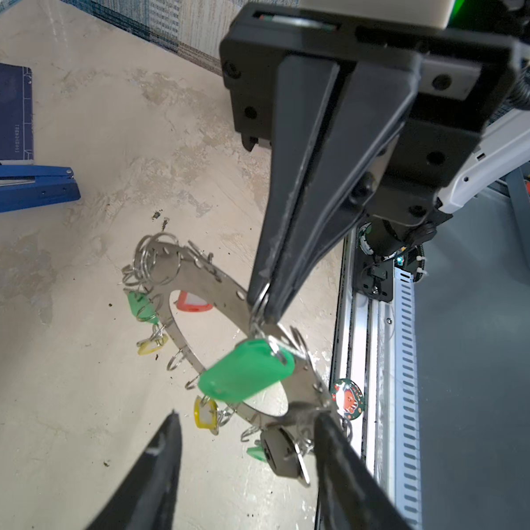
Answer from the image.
teleop check: sideways distance from claw to the blue stapler? Round it. Don't use digits.
thirty centimetres to the left
how far the green-tagged key from gripper fingers
Round it. Don't use digits.
two centimetres
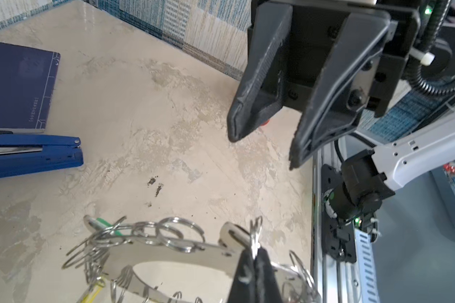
teleop check: sideways distance from claw to the blue stapler near (5,156)? Round it. Don't use digits.
thirty-three centimetres to the left
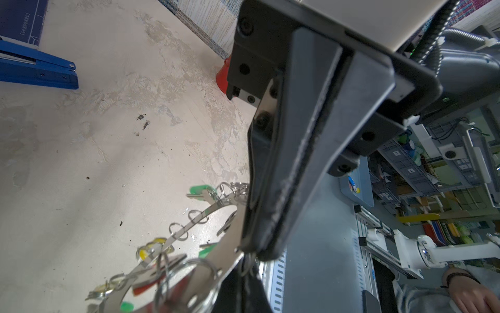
teleop check: sideways distance from claw to the blue stapler near (40,70)? Round it. Don't use digits.
thirty-one centimetres to the left
